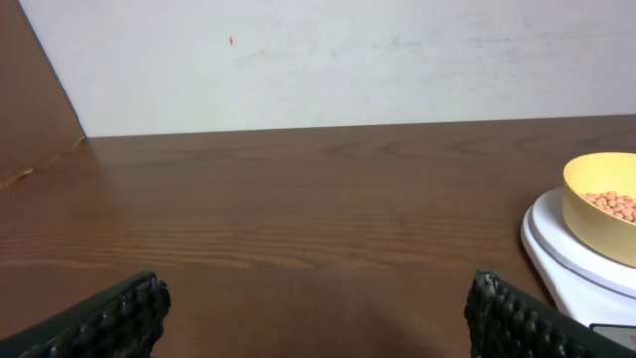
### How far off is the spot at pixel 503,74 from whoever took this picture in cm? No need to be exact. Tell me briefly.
The spot at pixel 503,74 appears at a camera distance of 54 centimetres.

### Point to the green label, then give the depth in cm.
This photo doesn't show any green label.

